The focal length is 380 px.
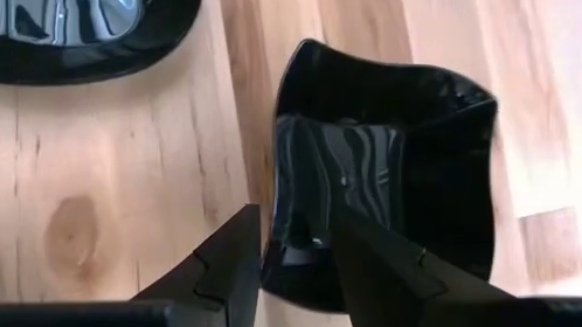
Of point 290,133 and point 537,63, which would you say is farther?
point 537,63

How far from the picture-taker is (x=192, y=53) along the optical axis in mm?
149

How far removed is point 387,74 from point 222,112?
70mm

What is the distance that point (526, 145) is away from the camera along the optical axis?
0.658ft

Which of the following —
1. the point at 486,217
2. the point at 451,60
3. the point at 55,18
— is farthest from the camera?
the point at 451,60

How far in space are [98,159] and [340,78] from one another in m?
0.10

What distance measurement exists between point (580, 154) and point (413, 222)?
118 mm

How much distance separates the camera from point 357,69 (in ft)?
0.52

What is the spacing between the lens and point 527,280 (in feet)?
0.64

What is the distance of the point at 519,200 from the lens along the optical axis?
7.72 inches

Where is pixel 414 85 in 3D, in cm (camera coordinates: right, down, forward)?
(5.1, -3.2, 16.0)

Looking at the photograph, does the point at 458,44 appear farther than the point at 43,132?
Yes

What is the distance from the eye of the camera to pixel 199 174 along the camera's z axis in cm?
14.7

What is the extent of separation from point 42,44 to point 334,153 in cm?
11.5

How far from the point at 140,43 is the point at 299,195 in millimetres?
84

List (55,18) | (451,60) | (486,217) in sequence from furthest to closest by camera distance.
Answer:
(451,60) → (486,217) → (55,18)

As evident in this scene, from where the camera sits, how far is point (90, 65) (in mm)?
126

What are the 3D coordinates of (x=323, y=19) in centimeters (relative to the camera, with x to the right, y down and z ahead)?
(1.4, -6.5, 16.9)

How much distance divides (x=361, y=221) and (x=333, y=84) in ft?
0.27

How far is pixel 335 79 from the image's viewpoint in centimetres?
16.0

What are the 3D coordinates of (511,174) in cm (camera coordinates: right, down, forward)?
(11.0, 0.5, 19.6)

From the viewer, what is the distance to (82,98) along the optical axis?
135 mm

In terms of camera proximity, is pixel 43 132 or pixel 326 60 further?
pixel 326 60
